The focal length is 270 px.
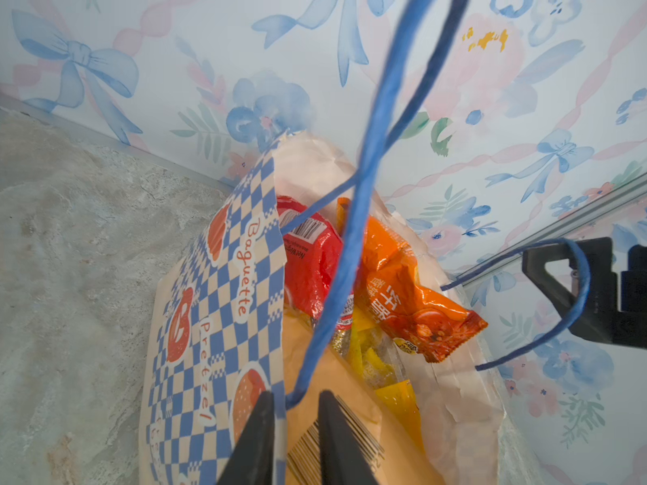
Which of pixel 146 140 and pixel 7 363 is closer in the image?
pixel 7 363

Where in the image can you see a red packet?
[307,261]

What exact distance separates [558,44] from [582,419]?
0.749 meters

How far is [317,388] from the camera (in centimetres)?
14.2

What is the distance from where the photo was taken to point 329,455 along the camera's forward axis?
0.220 ft

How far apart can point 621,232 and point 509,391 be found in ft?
1.538

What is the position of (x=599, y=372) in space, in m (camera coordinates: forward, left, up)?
(0.685, -0.637, -0.284)

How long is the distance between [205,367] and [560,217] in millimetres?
969

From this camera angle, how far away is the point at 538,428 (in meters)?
0.735

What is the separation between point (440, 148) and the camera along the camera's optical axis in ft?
1.886

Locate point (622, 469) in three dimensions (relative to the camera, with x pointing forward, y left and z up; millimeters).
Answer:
(615, -619, -443)

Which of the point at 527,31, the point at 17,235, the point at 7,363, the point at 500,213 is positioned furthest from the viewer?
the point at 500,213

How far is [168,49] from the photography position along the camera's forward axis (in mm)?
370

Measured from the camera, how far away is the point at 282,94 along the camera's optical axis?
1.434ft

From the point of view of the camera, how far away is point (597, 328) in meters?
0.184

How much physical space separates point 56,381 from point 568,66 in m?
0.813

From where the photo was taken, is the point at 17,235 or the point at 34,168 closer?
the point at 17,235

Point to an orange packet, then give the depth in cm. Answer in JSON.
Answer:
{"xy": [412, 302], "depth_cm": 22.6}

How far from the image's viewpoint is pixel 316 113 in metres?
0.469
